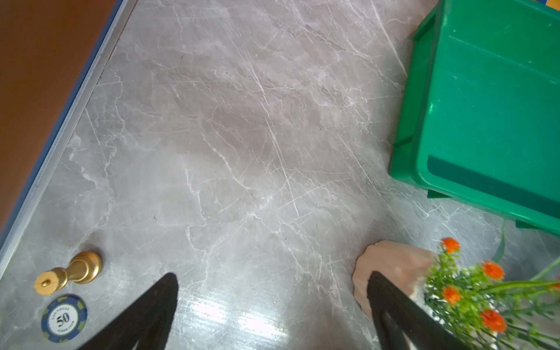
The end effector points straight at the blue poker chip @ (65, 314) after shifting 8.2 inches to the left and 4.6 inches down.
The gripper's remaining advance to be level with the orange flower @ (493, 270) is 0.3 inches.
The separation between the fingertips and the green storage box @ (477, 143) measures 13.3 inches.
